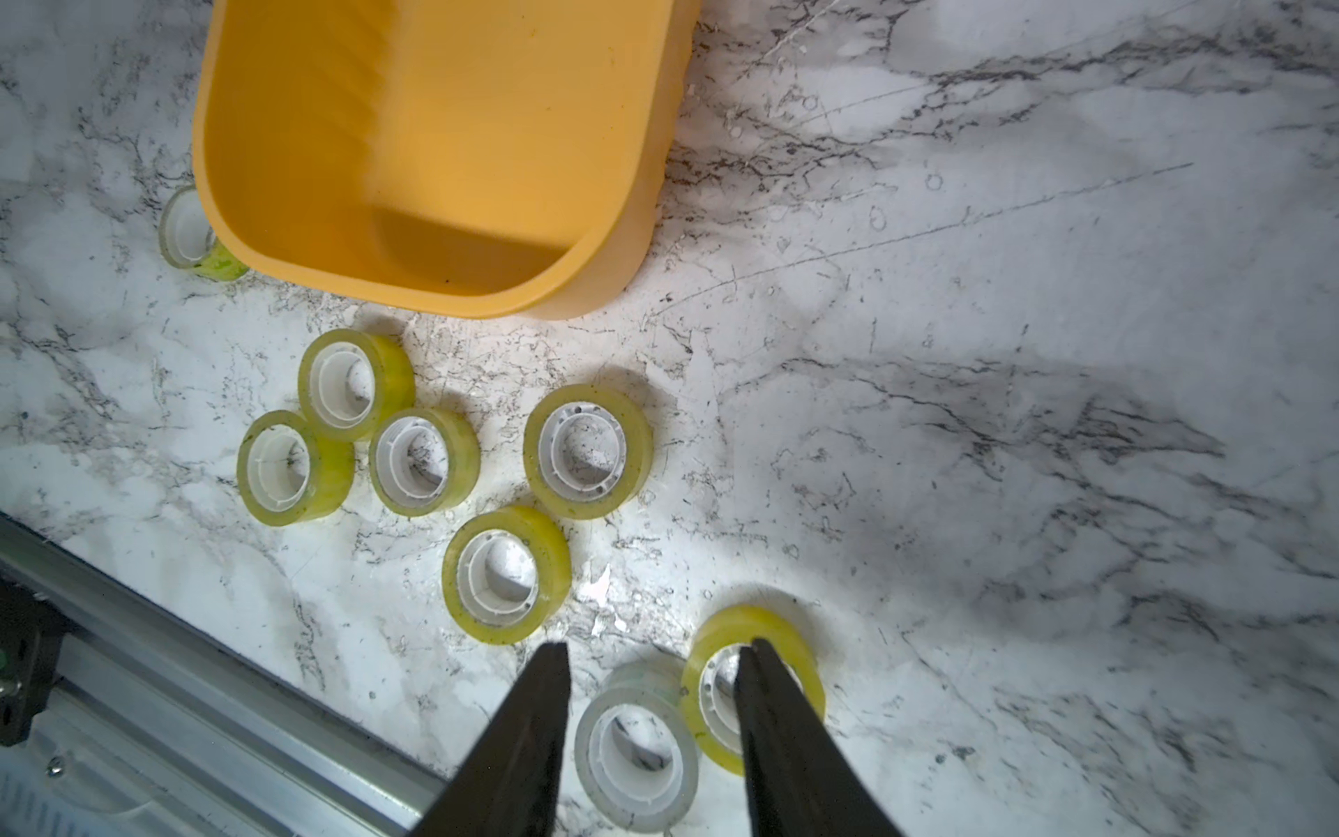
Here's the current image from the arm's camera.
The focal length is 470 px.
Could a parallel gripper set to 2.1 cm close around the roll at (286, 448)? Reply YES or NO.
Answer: NO
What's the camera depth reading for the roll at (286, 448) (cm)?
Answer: 23 cm
